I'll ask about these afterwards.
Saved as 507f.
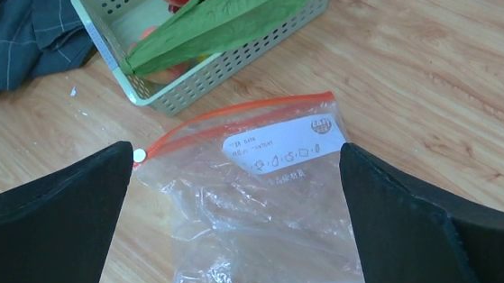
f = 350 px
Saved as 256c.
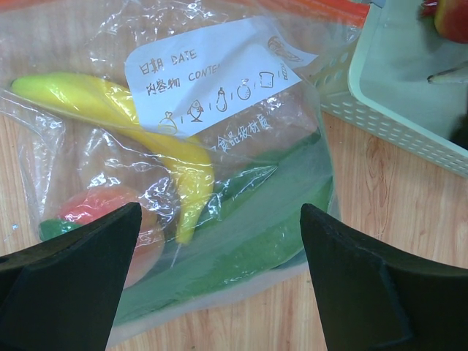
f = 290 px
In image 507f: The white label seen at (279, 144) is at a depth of 38.9 cm.
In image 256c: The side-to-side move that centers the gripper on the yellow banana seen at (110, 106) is 7.6 cm left.
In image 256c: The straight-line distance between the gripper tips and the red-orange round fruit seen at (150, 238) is 6.7 cm.
